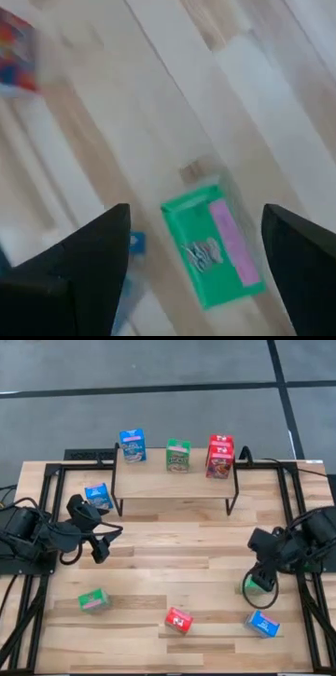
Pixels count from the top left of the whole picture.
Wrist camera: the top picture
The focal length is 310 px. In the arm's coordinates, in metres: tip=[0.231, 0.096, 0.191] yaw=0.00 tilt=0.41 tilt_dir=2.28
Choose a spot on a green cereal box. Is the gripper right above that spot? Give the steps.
Green cereal box: at (213, 242)
Spot straight below the gripper: (222, 190)
Offset right in the picture: about -0.005 m
Offset up in the picture: about -0.031 m
Picture right, in the arm's axes = (cos(yaw), sin(yaw)) = (cos(0.00), sin(0.00)) = (1.000, 0.000)
Picture up, in the arm's axes = (-sin(yaw), cos(yaw)) = (0.000, 1.000)
Move = offset right * picture right + offset up * picture up = -0.005 * (1.000, 0.000) + (-0.031) * (0.000, 1.000) = (-0.005, -0.031) m
Target = tip + move = (0.231, 0.096) + (-0.005, -0.031) = (0.226, 0.065) m
Distance to move = sqrt((-0.005)^2 + (-0.031)^2) = 0.031 m
Lined up (within 0.02 m)? 0.031 >= 0.02, so no
